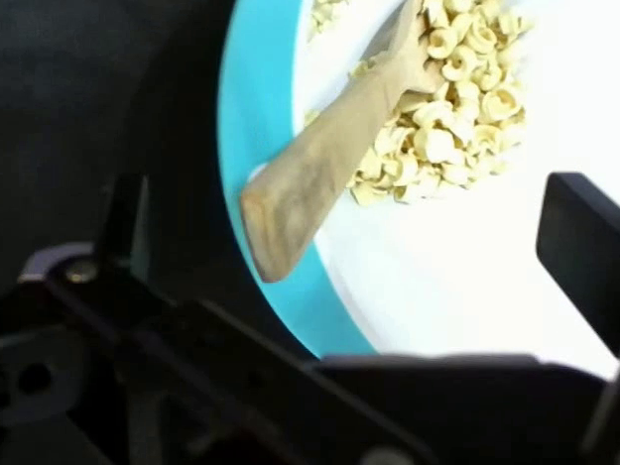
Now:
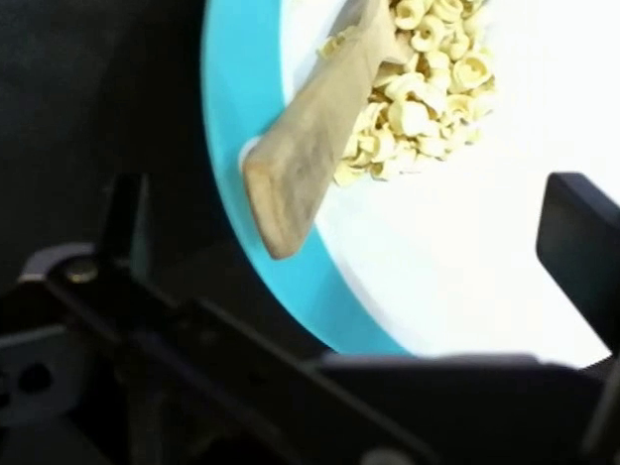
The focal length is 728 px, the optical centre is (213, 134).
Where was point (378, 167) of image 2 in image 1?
[400, 190]
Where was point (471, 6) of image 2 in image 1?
[506, 38]
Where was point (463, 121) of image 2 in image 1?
[489, 151]
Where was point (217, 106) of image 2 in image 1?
[230, 132]
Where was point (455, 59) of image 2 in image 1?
[486, 90]
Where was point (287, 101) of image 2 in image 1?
[297, 129]
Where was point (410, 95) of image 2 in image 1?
[437, 123]
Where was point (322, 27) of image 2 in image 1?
[355, 50]
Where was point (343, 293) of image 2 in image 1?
[339, 315]
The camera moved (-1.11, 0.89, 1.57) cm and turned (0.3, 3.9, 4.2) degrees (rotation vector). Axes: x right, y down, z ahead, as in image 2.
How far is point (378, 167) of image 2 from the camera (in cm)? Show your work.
In image 1: (400, 190)
Lens distortion: small
Corrected for the turn = (400, 190) rotated by (-0.3, -3.9, -4.2) degrees = (352, 181)
Parallax in x = 352 - 378 = -26 px
Pixels from centre = 352 - 213 = 139 px
Depth = (focal length * move right - pixels from centre * move ahead) / parallax = (728 * (-1.11) - 139 * 1.57) / (-26) = (-808.08 - 218.23) / (-26) = -1026.31 / (-26) = 39.5 cm
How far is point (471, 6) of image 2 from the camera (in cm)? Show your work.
In image 1: (506, 38)
Lens distortion: small
Corrected for the turn = (506, 38) rotated by (-0.3, -3.9, -4.2) degrees = (442, 25)
Parallax in x = 442 - 471 = -29 px
Pixels from centre = 442 - 213 = 229 px
Depth = (focal length * move right - pixels from centre * move ahead) / parallax = (728 * (-1.11) - 229 * 1.57) / (-29) = (-808.08 - 359.53) / (-29) = -1167.61 / (-29) = 40.3 cm
